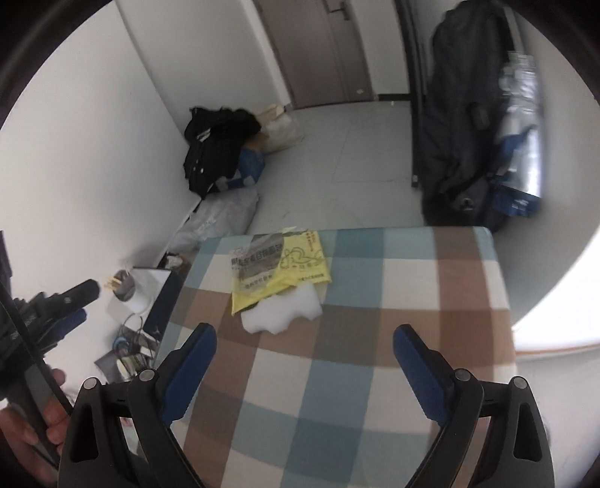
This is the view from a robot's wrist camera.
The foam near [281, 309] appears at a camera distance of 9.5 in.
The point at [313, 83] appears at a camera distance of 71.2 in.
The point at [153, 298] appears at a camera distance of 31.0 in.
The point at [248, 273] appears at a camera distance of 11.9 in.
The point at [449, 105] appears at a camera distance of 8.2 in.
The point at [290, 158] appears at a camera distance of 53.7 in.
